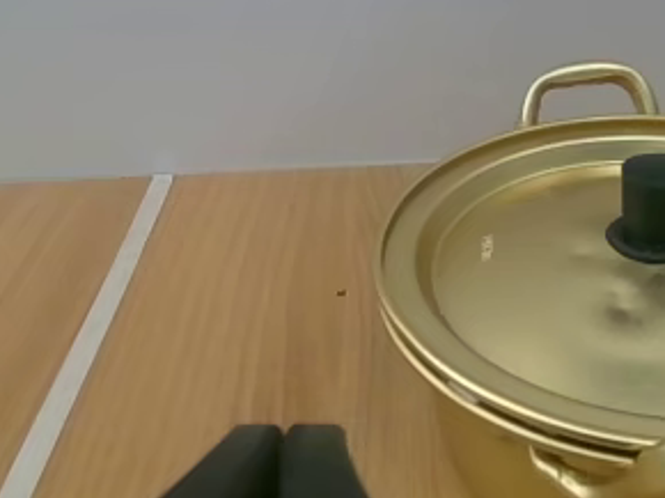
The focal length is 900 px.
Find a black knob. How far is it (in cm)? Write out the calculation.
Location: (654, 230)
Edges: (653, 154), (653, 262)
Size in the image = 262 - 154 = 108 px
Actual size ≈ 3.2 cm
Depth = focal length × actual size / size in the image = 900 × 3.2 / 108 = 26.7 cm
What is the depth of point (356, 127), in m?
0.472
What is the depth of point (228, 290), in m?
0.393
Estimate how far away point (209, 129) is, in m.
0.475
